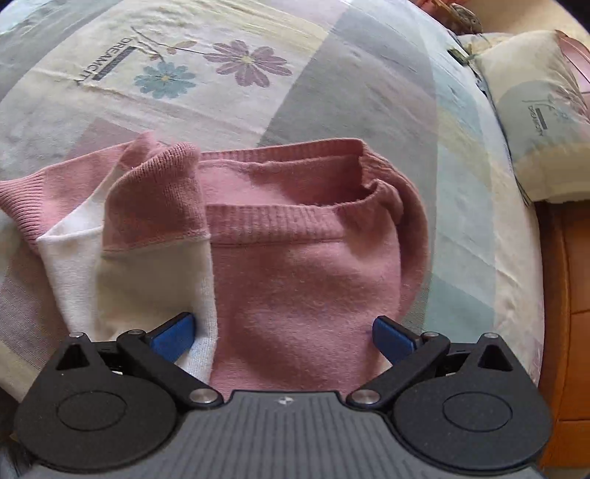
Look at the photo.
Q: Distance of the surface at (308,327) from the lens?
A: 14.1 centimeters, roughly.
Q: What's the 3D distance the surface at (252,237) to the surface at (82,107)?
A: About 25.2 centimeters.
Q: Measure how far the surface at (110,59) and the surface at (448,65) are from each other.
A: They're about 81.9 centimeters apart.
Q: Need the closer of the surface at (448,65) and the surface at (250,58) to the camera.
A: The surface at (250,58) is closest.
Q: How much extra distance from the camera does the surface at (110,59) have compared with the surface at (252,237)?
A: 7.5 centimeters behind.
